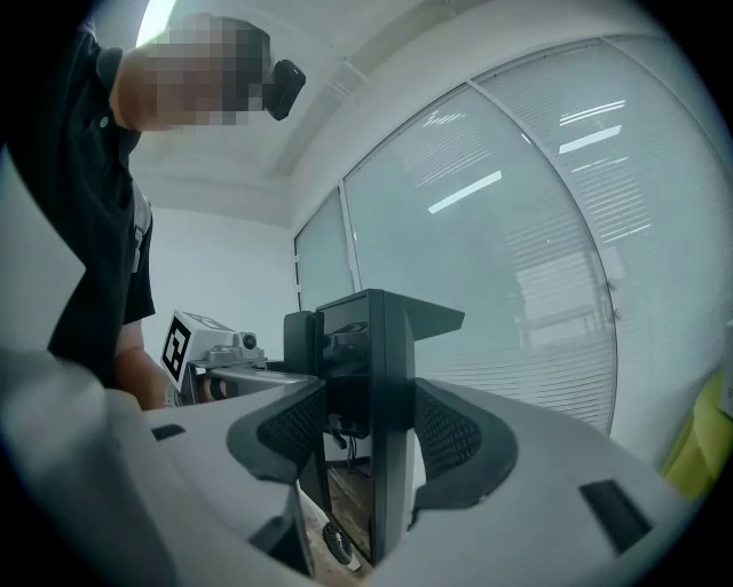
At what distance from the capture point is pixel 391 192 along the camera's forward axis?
88.8 cm

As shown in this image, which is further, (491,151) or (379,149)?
(379,149)

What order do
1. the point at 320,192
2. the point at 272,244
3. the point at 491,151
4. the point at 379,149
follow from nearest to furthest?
the point at 491,151 < the point at 379,149 < the point at 320,192 < the point at 272,244

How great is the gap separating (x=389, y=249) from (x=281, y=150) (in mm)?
1982

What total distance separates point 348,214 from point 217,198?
153.5 centimetres

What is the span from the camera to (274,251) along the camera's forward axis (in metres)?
1.658

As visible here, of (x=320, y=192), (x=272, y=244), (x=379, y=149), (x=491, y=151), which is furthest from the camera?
(x=272, y=244)

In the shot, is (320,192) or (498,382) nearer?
(498,382)

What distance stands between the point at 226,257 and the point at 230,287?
0.296 m

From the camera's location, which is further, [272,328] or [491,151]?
[272,328]

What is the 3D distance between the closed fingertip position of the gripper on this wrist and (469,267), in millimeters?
678

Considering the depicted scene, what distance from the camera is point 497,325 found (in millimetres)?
552

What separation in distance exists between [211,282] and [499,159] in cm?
208.2

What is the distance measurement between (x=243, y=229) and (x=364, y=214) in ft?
4.402

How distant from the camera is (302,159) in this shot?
5.839 ft

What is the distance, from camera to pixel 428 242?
29.35 inches

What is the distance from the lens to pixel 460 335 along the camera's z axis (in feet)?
2.126

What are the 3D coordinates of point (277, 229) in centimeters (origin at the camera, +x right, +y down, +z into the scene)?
(-100.8, -70.9, 174.2)

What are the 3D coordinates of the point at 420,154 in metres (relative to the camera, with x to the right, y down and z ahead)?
(0.277, -0.734, 0.749)

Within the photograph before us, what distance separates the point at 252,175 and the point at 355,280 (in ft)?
6.581

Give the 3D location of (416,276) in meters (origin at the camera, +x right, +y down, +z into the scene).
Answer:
(0.225, -0.078, 0.792)

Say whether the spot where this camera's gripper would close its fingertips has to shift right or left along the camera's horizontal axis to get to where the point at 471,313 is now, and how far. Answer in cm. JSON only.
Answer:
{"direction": "right", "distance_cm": 41.3}

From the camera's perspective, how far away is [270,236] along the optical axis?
5.485ft

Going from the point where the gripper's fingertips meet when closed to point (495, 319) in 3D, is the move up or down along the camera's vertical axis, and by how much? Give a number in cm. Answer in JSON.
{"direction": "down", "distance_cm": 4.3}

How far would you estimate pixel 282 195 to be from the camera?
1882 mm

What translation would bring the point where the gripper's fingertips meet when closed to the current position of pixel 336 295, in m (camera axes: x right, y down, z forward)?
(-0.220, -0.040, 1.108)

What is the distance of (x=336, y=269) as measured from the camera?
1.224 metres
